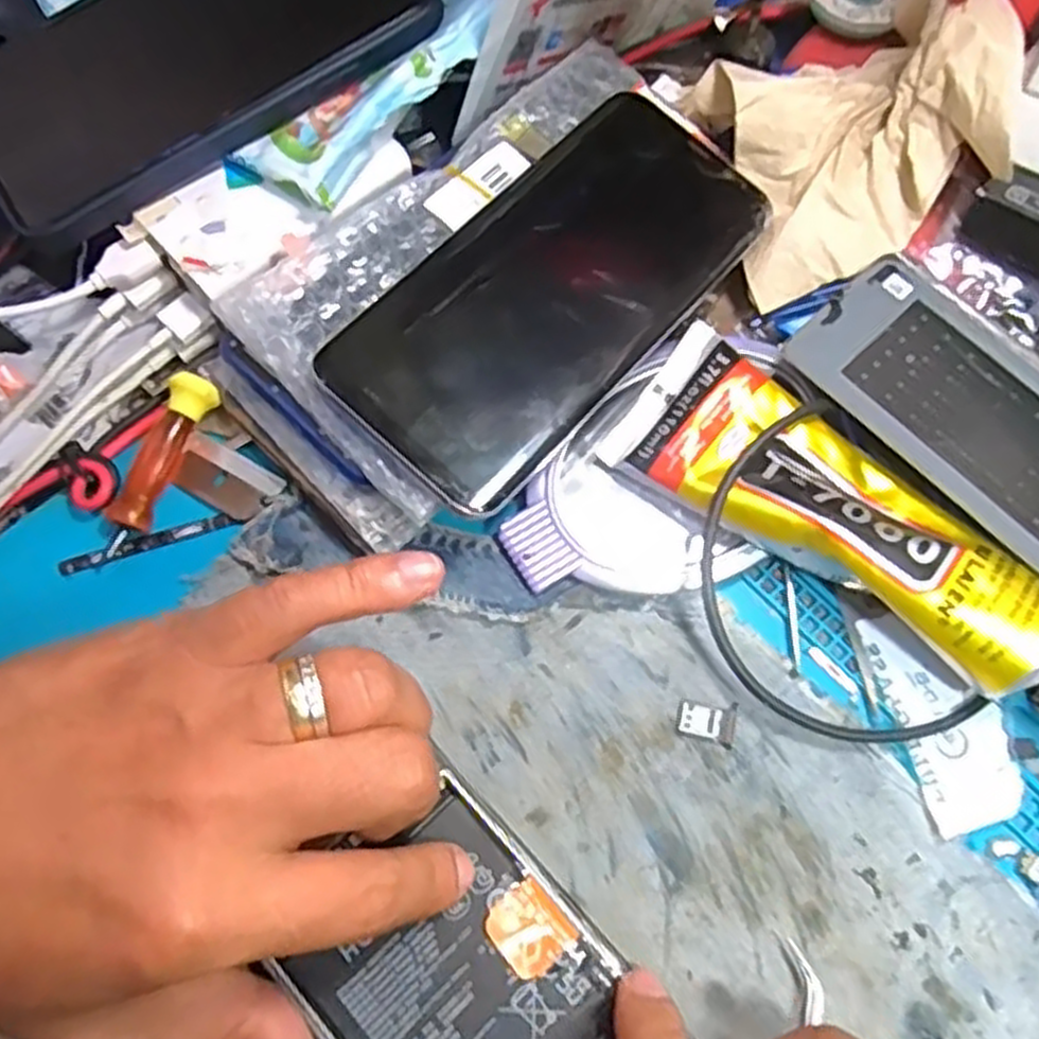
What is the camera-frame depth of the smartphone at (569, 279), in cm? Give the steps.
Opposite edges: (697, 137), (390, 450)
Real size parallel to the image plane ≈ 13.9 cm
Size in the image = sqrt((697 - 390)^2 + (450 - 137)^2) = 438 px
Focal length ≈ 840 px
Depth = focal length * real size / size in the image = 840 * 13.9 / 438 = 26.7 cm
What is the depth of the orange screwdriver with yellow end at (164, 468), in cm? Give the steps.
Opposite edges: (200, 375), (113, 549)
Real size parallel to the image plane ≈ 6.4 cm
Size in the image = sqrt((200 - 113)^2 + (549 - 375)^2) = 195 px
Depth = focal length * real size / size in the image = 840 * 6.4 / 195 = 27.6 cm
